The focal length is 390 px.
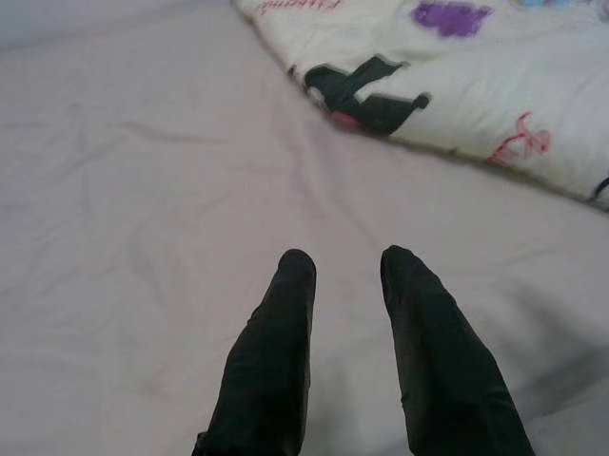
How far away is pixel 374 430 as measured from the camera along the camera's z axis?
1.048ft

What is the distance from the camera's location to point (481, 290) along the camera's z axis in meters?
0.371

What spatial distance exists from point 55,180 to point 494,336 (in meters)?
0.555

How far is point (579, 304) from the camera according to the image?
14.06 inches

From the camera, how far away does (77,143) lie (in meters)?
0.558

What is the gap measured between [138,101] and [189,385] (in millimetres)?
456

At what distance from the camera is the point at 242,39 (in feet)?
2.227

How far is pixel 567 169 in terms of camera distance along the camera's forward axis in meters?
0.388

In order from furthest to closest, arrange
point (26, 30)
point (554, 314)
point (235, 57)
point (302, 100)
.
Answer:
point (26, 30) → point (235, 57) → point (302, 100) → point (554, 314)

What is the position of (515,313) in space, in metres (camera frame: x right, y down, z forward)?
(0.193, 0.079, 0.357)

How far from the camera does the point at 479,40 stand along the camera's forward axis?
1.737 feet

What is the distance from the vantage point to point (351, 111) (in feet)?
1.536

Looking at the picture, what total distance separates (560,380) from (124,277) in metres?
0.433

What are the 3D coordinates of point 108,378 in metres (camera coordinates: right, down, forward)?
(-0.180, 0.138, 0.353)

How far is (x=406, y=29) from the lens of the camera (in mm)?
541

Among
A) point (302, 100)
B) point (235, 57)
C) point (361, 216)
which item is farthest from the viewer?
point (235, 57)

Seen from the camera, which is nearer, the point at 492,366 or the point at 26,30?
the point at 492,366

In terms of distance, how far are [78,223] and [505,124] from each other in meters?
0.495

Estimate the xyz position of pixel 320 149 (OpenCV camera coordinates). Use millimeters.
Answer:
(18, -101, 497)

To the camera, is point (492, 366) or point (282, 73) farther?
point (282, 73)

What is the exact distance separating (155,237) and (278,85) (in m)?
0.294

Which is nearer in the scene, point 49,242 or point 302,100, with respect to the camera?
point 49,242

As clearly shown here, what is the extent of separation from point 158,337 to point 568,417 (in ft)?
1.191
